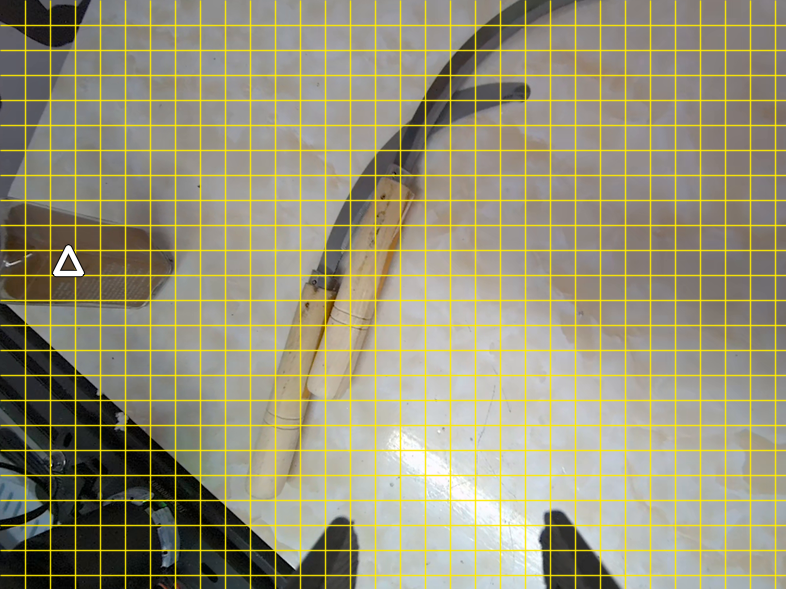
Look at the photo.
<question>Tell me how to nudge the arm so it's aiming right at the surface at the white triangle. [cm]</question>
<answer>left 20.9, up 2.0</answer>
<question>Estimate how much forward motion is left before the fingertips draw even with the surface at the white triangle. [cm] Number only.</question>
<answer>13.8</answer>
